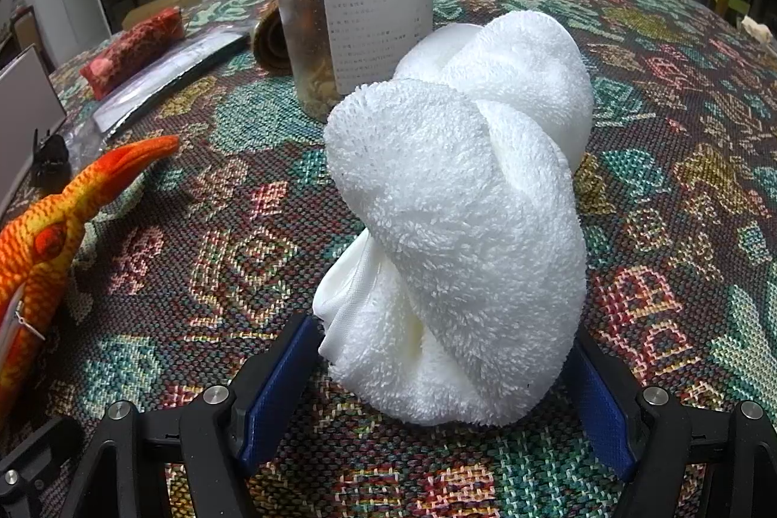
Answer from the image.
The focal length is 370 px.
Q1. need width of the white plush at pixel x=451, y=307
(Unit: inches)
A1. 1.6

Q2. How far is the white plush at pixel x=451, y=307 from where the picture was taken, in inches?
A2. 2.5

